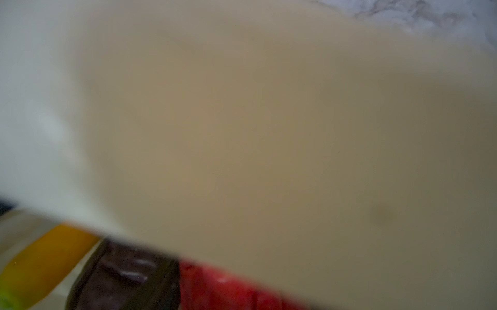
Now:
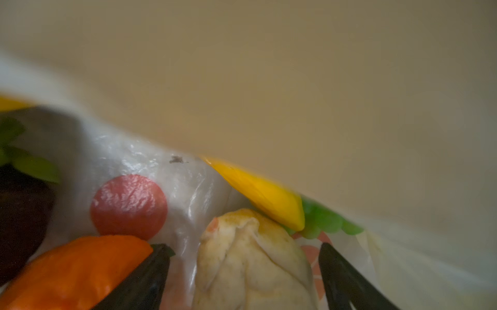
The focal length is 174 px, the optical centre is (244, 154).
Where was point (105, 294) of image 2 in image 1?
moved
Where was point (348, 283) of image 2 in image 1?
on the gripper
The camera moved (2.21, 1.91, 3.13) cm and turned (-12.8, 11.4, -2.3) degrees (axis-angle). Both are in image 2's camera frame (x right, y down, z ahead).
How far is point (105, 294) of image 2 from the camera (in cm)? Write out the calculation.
Same point in image 1: it moved, so can't triangulate
Depth by eye ~ 7.2 cm
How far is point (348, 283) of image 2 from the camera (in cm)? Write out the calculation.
Same point in image 1: it moves with the camera, so can't triangulate
Depth by eye ~ 7.0 cm
